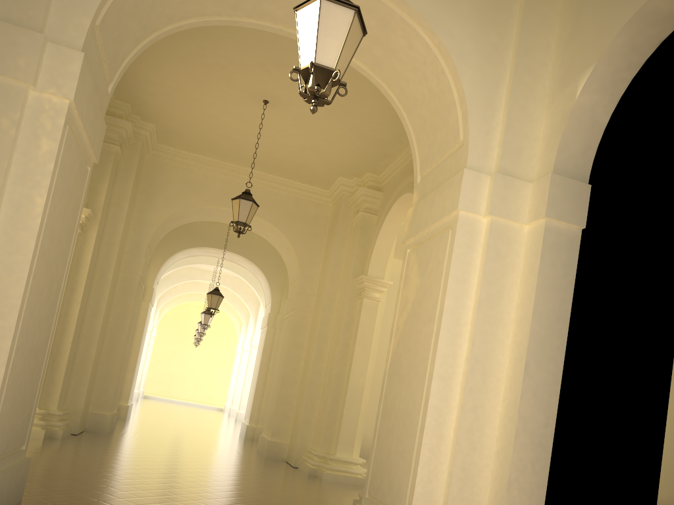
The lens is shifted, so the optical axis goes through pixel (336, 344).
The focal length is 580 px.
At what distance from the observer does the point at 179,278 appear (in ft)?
86.6

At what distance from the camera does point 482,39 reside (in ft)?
19.1

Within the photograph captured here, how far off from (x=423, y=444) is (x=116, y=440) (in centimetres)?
844

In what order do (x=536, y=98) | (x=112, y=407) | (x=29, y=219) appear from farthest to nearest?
(x=112, y=407), (x=536, y=98), (x=29, y=219)

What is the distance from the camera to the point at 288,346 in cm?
1376

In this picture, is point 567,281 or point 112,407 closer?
point 567,281

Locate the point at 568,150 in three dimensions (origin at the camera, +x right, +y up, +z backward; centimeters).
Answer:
(221, 186, -552)

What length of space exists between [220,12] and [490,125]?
3.22 m

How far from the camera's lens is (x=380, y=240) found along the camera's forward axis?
11917mm

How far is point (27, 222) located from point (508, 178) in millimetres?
4351

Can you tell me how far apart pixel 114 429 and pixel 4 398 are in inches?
380

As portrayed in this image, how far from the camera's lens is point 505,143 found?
18.8 ft

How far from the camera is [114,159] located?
1140 cm

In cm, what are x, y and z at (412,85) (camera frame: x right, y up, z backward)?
(85, 292, -651)

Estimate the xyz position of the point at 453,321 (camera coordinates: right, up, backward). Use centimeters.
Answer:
(112, 22, -557)

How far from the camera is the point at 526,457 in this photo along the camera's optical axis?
207 inches

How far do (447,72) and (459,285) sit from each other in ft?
7.39

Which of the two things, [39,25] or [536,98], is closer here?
[39,25]

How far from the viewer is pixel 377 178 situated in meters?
12.6

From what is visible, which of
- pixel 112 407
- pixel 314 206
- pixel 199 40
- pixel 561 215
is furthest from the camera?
pixel 314 206

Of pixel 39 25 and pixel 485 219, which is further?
pixel 485 219

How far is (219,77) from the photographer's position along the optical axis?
32.1ft

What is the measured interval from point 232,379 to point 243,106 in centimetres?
2492
